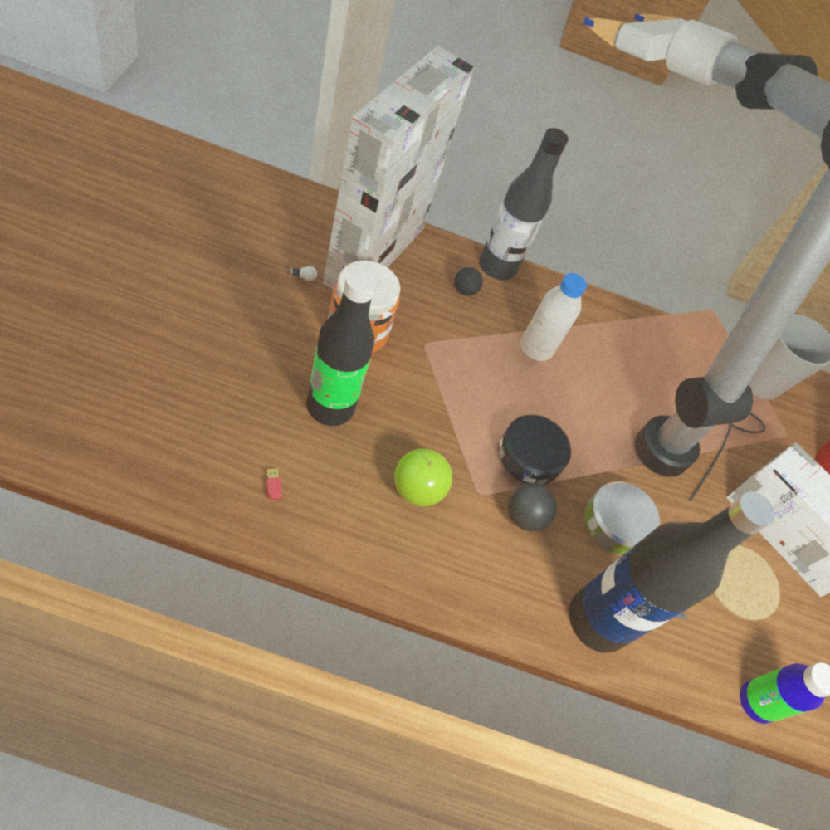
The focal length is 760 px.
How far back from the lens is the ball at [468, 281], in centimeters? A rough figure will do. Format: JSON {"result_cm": 104}
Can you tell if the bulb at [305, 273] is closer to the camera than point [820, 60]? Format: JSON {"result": true}
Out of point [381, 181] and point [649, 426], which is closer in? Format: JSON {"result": "point [381, 181]"}
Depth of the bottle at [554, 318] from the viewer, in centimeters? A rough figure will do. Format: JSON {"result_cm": 97}
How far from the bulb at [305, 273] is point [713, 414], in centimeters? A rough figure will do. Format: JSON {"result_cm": 54}
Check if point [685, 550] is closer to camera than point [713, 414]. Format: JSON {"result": true}
